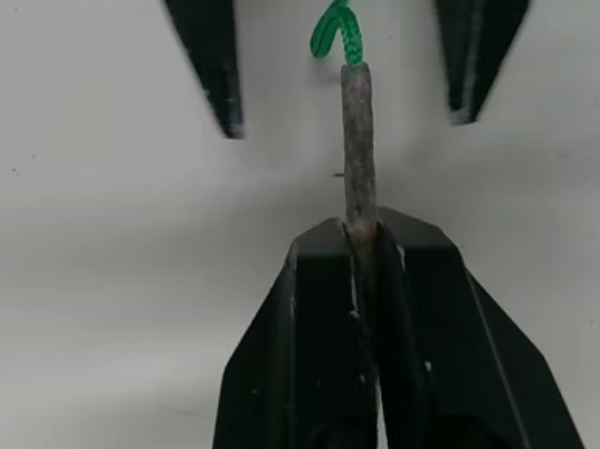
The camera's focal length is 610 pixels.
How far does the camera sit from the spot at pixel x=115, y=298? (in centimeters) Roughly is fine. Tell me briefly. 13 cm, roughly.
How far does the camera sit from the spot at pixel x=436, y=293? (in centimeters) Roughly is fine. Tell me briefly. I'd estimate 7 cm.
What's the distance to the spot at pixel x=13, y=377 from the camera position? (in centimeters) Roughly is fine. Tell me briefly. Roughly 13 cm from the viewpoint.
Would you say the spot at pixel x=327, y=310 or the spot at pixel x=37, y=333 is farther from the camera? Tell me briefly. The spot at pixel x=37, y=333 is the more distant one.
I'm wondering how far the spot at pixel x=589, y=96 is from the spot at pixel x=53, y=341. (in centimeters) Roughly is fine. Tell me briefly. They're about 12 cm apart.
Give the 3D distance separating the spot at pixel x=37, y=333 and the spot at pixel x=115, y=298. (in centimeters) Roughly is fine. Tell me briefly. approx 2 cm
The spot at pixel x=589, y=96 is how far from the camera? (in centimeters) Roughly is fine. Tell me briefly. Depth: 13 cm.
